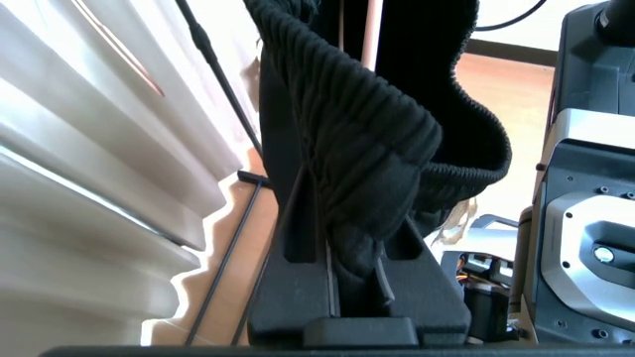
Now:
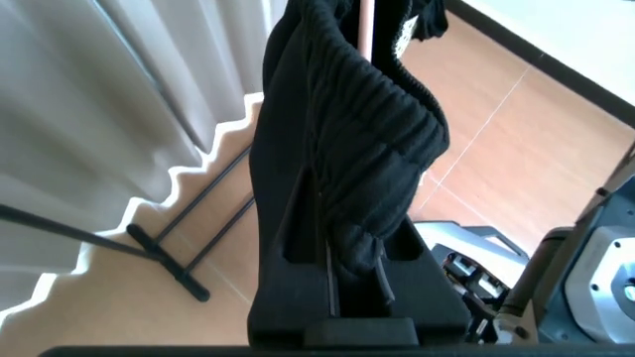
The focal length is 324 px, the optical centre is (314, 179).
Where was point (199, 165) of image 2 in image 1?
[198, 265]
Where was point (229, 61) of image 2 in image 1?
[191, 162]
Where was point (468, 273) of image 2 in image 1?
[487, 266]
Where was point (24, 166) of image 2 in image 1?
[26, 341]
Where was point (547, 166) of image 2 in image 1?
[516, 134]
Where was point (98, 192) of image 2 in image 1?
[110, 332]
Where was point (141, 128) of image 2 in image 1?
[130, 255]
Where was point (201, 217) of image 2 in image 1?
[218, 314]
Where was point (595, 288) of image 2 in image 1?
[566, 264]
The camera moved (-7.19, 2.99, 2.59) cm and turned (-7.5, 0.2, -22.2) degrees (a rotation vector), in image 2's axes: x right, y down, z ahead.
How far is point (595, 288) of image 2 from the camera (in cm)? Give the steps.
In image 1: (566, 264)
Lens distortion: small
Corrected for the turn = (566, 264) rotated by (7.5, -0.2, 22.2) degrees = (513, 305)
Parallax in x = 513 − 595 = -82 px
Pixels from centre = 513 − 314 = 199 px
Depth = (focal length × move right − pixels from centre × move ahead) / parallax = (324 × (-7.19) − 199 × 2.59) / (-82) = (-2329.56 − 515.41) / (-82) = -2844.97 / (-82) = 34.7 cm
